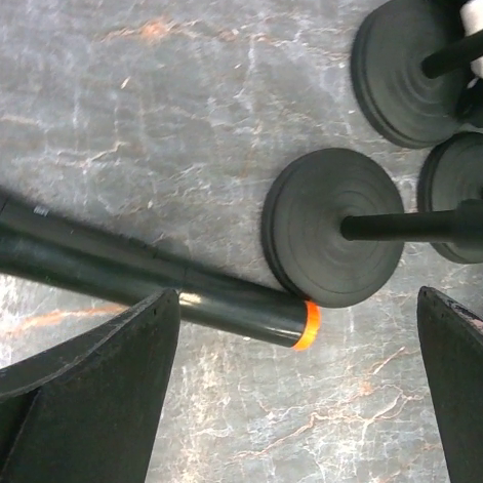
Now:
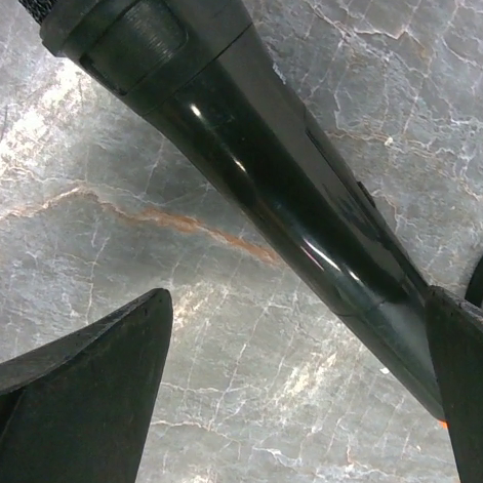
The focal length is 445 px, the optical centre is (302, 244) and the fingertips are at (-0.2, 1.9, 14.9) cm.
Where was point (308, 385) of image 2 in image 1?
[199, 374]
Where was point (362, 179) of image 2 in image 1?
[148, 234]
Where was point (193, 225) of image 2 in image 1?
[59, 314]
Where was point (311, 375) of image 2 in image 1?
[197, 366]
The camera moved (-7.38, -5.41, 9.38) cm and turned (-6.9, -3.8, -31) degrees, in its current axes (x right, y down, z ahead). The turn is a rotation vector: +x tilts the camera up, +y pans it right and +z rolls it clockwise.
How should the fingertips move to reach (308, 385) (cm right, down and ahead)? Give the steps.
Match in image 1: (199, 374)
Lens distortion: small
Corrected for the turn = (199, 374) rotated by (6.9, 3.8, 31) degrees = (194, 258)
Shift in y = 258 - 385 = -127 px
Pixels from centre = 258 - 244 = 14 px
Depth = (focal length · move down - pixels from centre · move ahead) / shift = (445 · (-5.41) - 14 · 9.38) / (-127) = (-2407.45 - 131.32) / (-127) = -2538.77 / (-127) = 20.0 cm
Right of the camera = (x - centre x) · depth / focal length = (308 - 302) · 20.0 / 445 = 0.3 cm
Down from the camera = (y - centre y) · depth / focal length = (385 - 244) · 20.0 / 445 = 6.3 cm
From the fingertips = (right, down, depth) - fingertips = (0.3, 6.3, 20.0) - (-0.2, 1.9, 14.9) = (0.5, 4.4, 5.1) cm
Would the fingertips close on that exact spot? no
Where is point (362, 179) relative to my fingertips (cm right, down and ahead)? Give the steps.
Match in image 1: (148, 234)
Lens distortion: small
Corrected for the turn = (148, 234) rotated by (6.9, 3.8, 31) degrees = (217, 113)
Shift in x = 217 - 362 = -145 px
Pixels from centre = 217 - 302 = -85 px
Depth = (focal length · move right - pixels from centre · move ahead) / shift = (445 · (-7.38) - (-85) · 9.38) / (-145) = (-3284.1 - (-797.3)) / (-145) = -2486.8 / (-145) = 17.2 cm
Right of the camera = (x - centre x) · depth / focal length = (362 - 302) · 17.2 / 445 = 2.3 cm
Down from the camera = (y - centre y) · depth / focal length = (179 - 244) · 17.2 / 445 = -2.5 cm
From the fingertips = (right, down, depth) - fingertips = (2.3, -2.5, 17.2) - (-0.2, 1.9, 14.9) = (2.5, -4.4, 2.3) cm
Would the fingertips close on that exact spot? no
